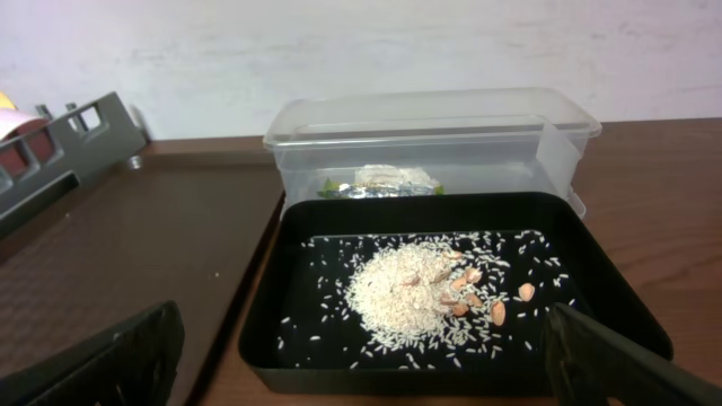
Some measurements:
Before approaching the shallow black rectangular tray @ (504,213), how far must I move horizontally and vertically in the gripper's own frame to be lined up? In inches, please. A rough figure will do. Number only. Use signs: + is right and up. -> (6, -4)
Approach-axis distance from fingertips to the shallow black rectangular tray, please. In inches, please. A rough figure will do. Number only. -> 10
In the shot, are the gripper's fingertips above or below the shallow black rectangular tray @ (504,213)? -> below
